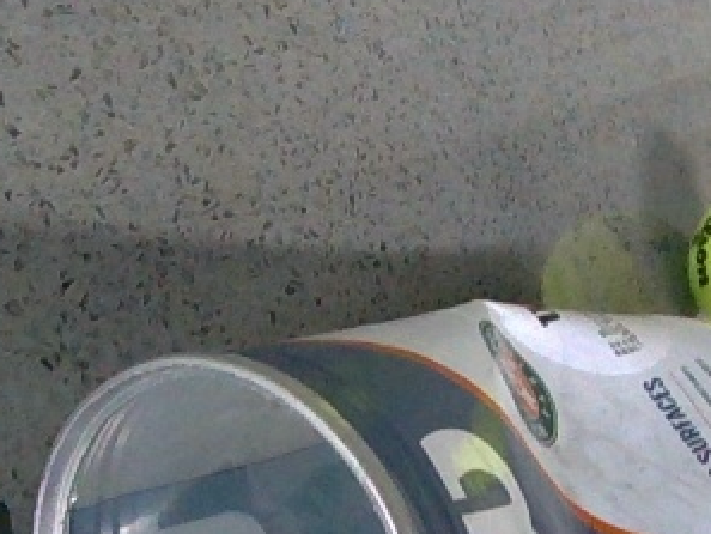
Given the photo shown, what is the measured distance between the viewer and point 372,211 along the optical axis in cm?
24.0

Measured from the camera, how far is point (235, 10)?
21.4 centimetres

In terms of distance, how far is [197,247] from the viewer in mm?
191

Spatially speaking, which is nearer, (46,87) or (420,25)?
(46,87)

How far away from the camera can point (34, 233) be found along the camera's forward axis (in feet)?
0.533

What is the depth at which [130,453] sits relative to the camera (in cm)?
15.3

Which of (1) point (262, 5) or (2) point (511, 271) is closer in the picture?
(1) point (262, 5)

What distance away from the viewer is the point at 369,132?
246mm

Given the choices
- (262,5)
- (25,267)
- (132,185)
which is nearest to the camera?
(25,267)

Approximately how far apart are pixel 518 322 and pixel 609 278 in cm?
14.5

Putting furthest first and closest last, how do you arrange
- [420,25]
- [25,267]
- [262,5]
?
[420,25] > [262,5] > [25,267]

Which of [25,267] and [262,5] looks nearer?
[25,267]

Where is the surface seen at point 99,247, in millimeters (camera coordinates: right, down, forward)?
(-47, -3, 172)

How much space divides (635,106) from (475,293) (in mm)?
162

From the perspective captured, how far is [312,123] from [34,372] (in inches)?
3.84

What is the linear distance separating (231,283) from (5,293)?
5.2cm

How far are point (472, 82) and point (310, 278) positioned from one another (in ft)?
0.344

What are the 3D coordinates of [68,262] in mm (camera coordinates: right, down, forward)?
(-51, -1, 167)

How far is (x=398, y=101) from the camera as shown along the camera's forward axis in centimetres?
25.8

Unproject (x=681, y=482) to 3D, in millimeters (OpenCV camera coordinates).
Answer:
(71, 47, 209)

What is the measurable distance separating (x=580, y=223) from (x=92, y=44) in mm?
202

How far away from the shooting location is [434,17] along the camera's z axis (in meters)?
0.282

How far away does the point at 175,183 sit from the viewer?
0.624ft
